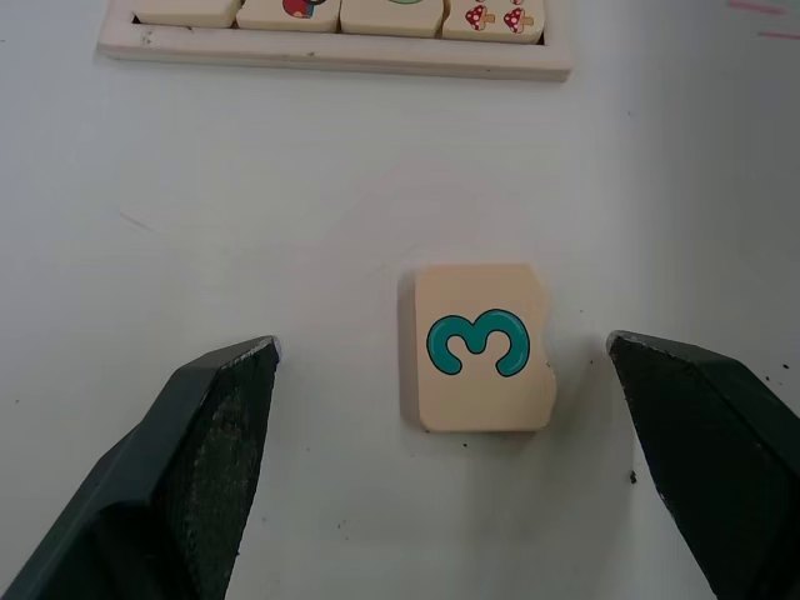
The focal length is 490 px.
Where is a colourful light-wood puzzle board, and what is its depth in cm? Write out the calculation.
Pixel: (484, 375)
Edges: (483, 265), (487, 431)
Size in pixels = √((487 - 483)² + (431 - 265)²) = 166 px
Real size ≈ 3.5 cm
Depth = focal length × real size / size in pixels = 490 × 3.5 / 166 = 10.3 cm
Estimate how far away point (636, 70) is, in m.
0.131
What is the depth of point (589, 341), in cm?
10.3
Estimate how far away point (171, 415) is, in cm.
6.3
